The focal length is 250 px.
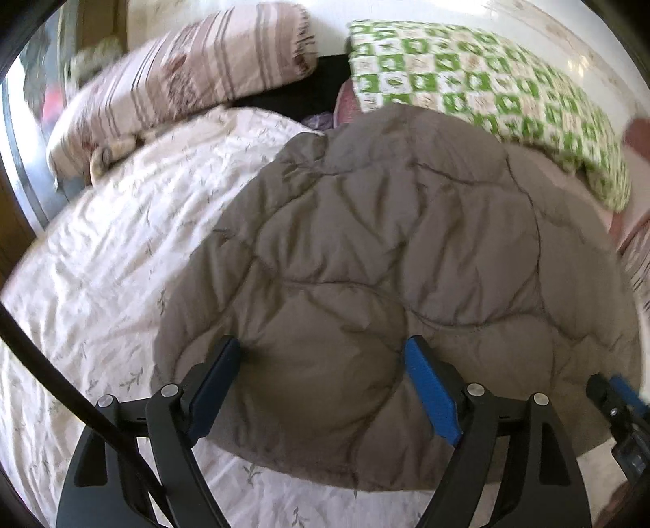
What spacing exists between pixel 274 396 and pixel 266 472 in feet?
0.268

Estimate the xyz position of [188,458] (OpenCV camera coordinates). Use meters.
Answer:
(-0.034, 0.047, 0.043)

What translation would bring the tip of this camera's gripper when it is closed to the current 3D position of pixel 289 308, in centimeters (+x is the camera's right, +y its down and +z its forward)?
(-1.8, -1.5, 0.1)

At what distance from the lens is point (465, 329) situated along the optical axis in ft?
0.388

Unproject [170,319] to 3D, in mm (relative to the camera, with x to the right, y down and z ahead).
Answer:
(-89, 28, 124)

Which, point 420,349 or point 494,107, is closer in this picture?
point 420,349

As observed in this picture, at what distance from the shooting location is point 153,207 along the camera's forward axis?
0.293 meters

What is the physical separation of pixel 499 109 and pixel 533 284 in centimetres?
32.8

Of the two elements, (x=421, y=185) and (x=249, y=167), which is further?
(x=249, y=167)

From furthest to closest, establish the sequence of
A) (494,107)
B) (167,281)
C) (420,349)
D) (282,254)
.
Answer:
(494,107), (167,281), (282,254), (420,349)

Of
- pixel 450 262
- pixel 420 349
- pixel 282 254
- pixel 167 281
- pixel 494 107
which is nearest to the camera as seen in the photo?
pixel 420 349

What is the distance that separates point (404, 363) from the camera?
113mm

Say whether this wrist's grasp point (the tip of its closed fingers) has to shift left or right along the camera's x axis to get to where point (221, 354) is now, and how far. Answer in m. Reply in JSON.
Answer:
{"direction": "left", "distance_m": 0.043}

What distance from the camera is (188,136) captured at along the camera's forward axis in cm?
38.7

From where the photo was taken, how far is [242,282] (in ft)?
0.460

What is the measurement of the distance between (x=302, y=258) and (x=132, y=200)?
0.348 metres

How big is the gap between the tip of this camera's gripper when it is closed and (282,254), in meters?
0.054

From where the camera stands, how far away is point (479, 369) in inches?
4.02

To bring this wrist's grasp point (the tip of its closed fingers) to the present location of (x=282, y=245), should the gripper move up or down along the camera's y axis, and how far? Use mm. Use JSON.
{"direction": "up", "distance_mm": 51}

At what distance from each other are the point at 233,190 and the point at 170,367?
0.268m

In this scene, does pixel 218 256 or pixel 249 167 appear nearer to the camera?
pixel 218 256

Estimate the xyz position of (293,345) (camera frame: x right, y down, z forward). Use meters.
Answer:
(-0.014, 0.036, 0.118)

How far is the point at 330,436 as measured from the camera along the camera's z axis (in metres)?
0.095

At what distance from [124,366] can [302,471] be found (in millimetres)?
166

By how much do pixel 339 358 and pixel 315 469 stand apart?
2.25 inches

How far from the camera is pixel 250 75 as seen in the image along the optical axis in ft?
1.166

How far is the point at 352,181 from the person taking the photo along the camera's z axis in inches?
6.50
